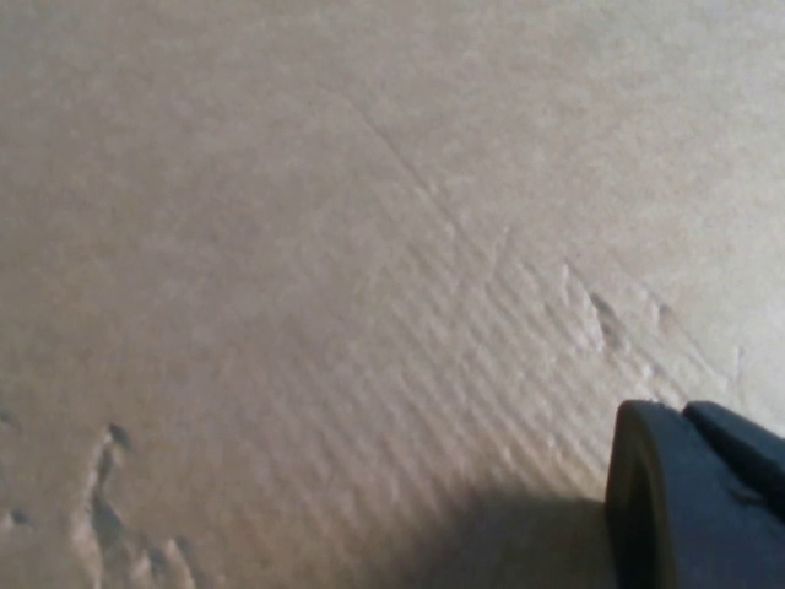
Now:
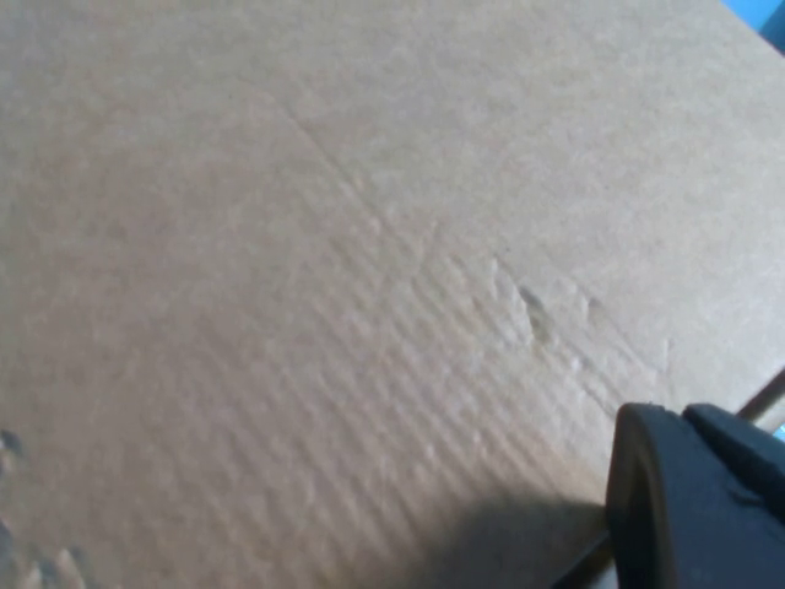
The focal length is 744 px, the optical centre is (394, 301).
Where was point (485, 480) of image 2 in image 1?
[560, 483]
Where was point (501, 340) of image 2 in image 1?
[572, 346]
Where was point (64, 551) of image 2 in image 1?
[171, 541]
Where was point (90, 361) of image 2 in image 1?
[189, 360]
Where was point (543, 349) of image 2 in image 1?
[615, 355]
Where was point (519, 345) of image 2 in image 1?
[591, 351]
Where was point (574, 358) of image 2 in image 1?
[645, 365]
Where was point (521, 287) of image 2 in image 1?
[592, 293]
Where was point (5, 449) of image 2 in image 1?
[114, 443]
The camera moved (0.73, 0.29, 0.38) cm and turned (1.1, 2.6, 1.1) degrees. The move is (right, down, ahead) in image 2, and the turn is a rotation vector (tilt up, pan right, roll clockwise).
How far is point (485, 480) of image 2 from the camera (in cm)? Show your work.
In image 1: (560, 483)
Lens distortion: small
Corrected for the turn = (560, 483) rotated by (-1.1, -2.6, -1.1) degrees = (529, 494)
Parallax in x = 529 - 485 = 44 px
Pixels from centre = 529 - 394 = 135 px
Depth = (focal length × move right - pixels from centre × move ahead) / parallax = (744 × 0.73 - 135 × 0.38) / 44 = (543.12 - 51.3) / 44 = 491.82 / 44 = 11.2 cm
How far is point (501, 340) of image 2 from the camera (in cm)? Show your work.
In image 1: (572, 346)
Lens distortion: small
Corrected for the turn = (572, 346) rotated by (-1.1, -2.6, -1.1) degrees = (538, 357)
Parallax in x = 538 - 501 = 37 px
Pixels from centre = 538 - 394 = 144 px
Depth = (focal length × move right - pixels from centre × move ahead) / parallax = (744 × 0.73 - 144 × 0.38) / 37 = (543.12 - 54.72) / 37 = 488.4 / 37 = 13.2 cm
